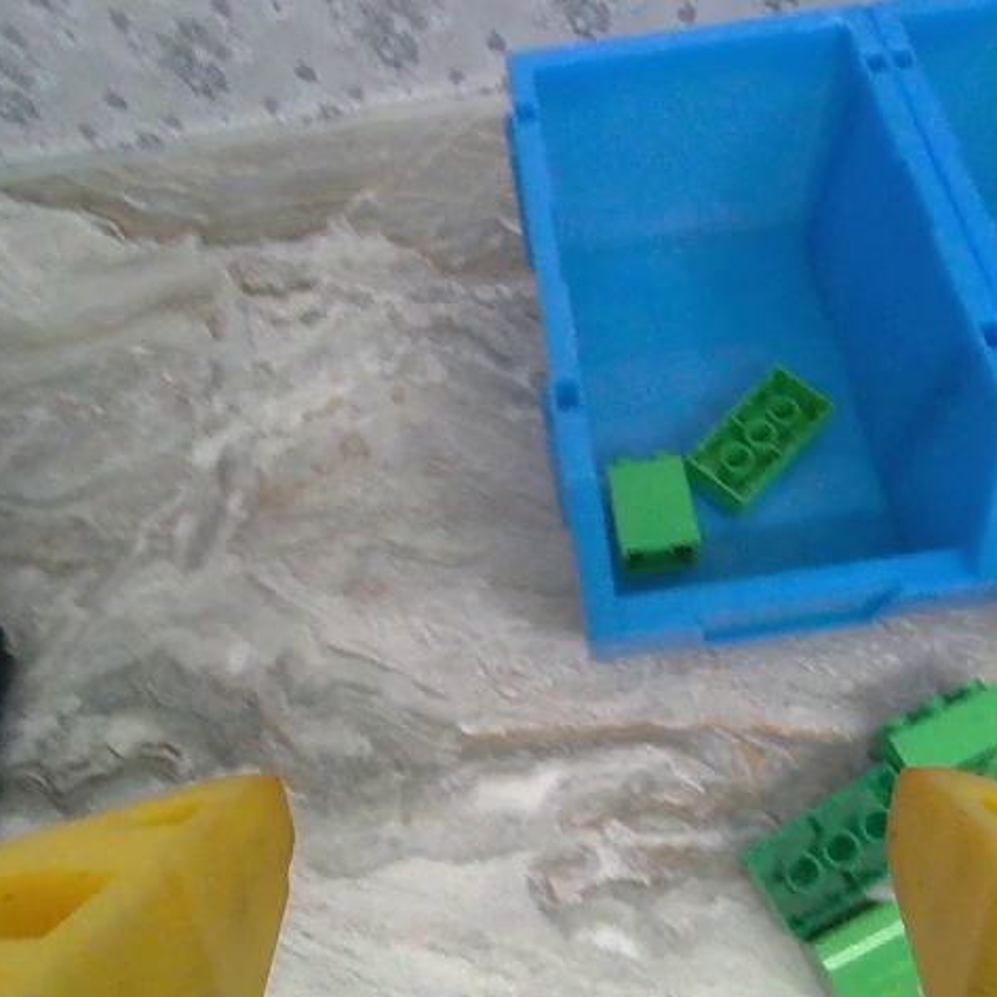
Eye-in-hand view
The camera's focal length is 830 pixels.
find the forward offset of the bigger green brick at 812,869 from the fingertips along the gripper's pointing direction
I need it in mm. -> 140 millimeters.
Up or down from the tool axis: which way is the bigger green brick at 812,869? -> Down.
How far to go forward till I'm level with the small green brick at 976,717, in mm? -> 167 millimeters.
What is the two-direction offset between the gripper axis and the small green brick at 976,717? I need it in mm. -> 142 millimeters right, 124 millimeters down.
